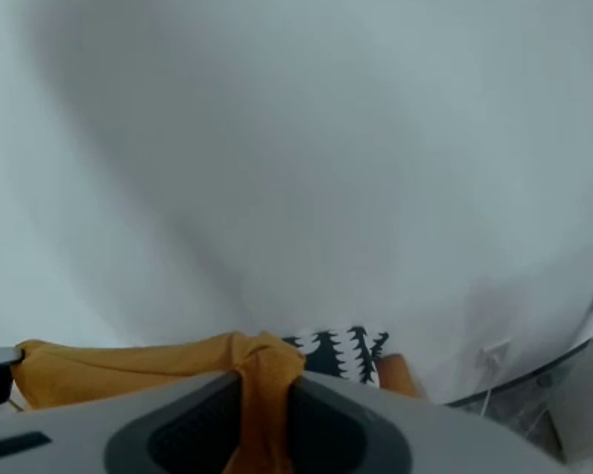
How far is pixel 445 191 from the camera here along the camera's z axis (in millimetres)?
278

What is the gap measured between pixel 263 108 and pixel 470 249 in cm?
35.5

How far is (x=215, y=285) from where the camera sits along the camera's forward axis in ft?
1.179

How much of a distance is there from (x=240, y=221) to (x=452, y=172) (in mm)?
290

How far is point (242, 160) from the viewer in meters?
0.268

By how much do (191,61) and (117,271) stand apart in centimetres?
38.6

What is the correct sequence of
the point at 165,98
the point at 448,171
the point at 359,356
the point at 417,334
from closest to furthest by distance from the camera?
1. the point at 165,98
2. the point at 448,171
3. the point at 359,356
4. the point at 417,334

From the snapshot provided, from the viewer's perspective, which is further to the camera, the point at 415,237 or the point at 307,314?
the point at 307,314

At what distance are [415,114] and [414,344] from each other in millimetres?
423

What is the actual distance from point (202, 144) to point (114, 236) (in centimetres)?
23.6

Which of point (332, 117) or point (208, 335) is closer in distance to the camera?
point (332, 117)

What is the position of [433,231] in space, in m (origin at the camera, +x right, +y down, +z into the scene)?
(0.197, -0.010, 0.306)

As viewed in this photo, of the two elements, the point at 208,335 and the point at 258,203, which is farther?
the point at 208,335

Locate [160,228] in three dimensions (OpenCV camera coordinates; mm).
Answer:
(-210, -17, 311)

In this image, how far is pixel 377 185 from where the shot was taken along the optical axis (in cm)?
28.0

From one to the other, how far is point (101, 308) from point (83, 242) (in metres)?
0.202

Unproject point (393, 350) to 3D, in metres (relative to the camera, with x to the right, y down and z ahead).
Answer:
(0.214, 0.235, 0.432)

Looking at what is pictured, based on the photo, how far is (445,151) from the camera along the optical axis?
25.5cm

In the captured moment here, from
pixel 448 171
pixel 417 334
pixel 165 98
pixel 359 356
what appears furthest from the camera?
pixel 417 334

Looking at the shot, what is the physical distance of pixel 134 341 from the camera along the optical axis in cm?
46.0

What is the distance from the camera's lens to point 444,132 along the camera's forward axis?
245 mm

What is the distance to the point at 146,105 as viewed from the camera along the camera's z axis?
23.0 cm

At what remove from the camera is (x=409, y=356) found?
1.456 ft
